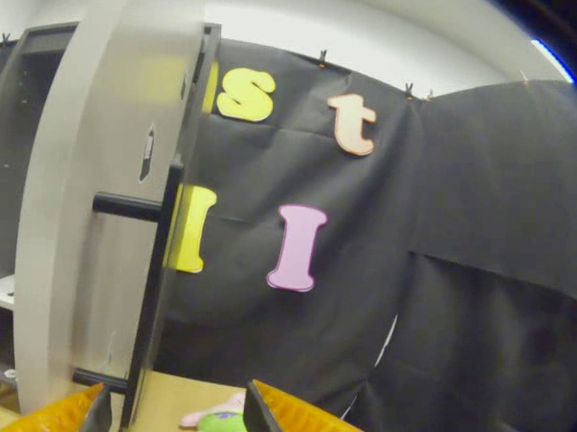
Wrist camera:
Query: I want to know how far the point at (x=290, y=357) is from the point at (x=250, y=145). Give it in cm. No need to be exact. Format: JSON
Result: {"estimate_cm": 77}
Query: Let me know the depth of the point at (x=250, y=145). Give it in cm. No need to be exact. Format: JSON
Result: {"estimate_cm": 92}
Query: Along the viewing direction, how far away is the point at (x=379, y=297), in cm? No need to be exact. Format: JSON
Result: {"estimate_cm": 96}
